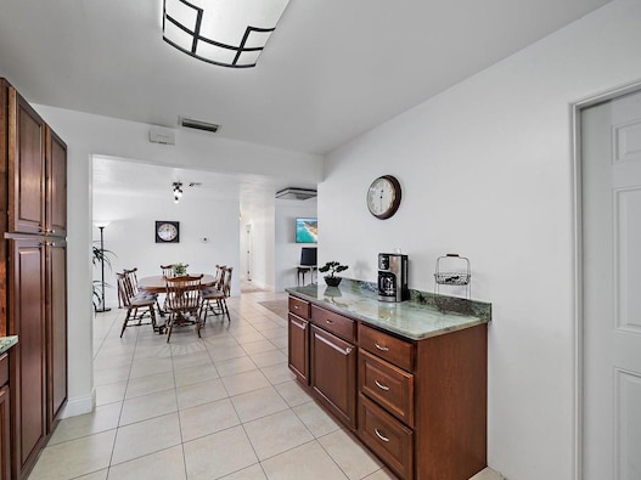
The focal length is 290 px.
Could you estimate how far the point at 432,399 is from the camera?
151 cm

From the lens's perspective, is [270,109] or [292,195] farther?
[292,195]

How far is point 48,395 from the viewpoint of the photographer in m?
1.80

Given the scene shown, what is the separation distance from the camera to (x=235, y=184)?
532 centimetres

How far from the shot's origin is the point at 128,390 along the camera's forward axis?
8.48ft

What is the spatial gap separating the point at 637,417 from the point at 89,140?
3849 mm

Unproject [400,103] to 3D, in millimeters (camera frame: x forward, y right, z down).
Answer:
(2277, 621, -1060)

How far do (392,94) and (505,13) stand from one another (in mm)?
808

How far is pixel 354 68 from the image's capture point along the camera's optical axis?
5.95ft

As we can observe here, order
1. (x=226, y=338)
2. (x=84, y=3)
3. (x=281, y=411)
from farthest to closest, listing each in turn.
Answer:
(x=226, y=338) > (x=281, y=411) > (x=84, y=3)

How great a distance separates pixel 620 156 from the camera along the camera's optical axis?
1.38 meters

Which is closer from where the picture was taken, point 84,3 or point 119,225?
point 84,3

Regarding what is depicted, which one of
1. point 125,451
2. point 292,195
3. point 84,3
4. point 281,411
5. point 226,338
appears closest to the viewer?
point 84,3

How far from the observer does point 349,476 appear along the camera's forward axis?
165cm

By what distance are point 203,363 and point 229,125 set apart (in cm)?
258

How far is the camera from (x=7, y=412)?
4.36 ft

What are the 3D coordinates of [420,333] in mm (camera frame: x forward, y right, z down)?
(1458, 505, 479)

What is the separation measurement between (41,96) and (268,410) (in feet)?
9.61

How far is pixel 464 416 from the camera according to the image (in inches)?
64.9

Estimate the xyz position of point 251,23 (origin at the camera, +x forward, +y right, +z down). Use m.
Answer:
(1.32, -0.32, -0.99)

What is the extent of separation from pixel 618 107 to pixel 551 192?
0.44 m

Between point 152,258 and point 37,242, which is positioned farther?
point 152,258

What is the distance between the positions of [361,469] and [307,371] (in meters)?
0.89
